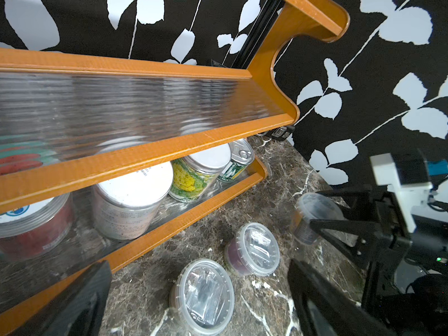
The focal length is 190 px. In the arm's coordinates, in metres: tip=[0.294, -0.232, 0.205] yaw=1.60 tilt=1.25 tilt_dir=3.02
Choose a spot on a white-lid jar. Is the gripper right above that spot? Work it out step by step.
White-lid jar: at (129, 196)
Where the gripper would land: (135, 315)
Offset right in the picture ≈ -0.042 m
Offset up in the picture ≈ 0.074 m
Picture right, in the arm's axes = (cos(yaw), sin(yaw)) = (cos(1.60), sin(1.60)) = (-0.029, 1.000)
Picture up, in the arm's axes = (-sin(yaw), cos(yaw)) = (-1.000, -0.029)
Move = offset right × picture right + offset up × picture up = -0.042 × (-0.029, 1.000) + 0.074 × (-1.000, -0.029) = (-0.073, -0.044) m
New position = tip + move = (0.294, -0.232) + (-0.073, -0.044) = (0.221, -0.276) m
Distance to move = √((-0.073)² + (-0.044)²) = 0.085 m
Lined up (within 0.02 m)? 0.085 ≥ 0.02, so no
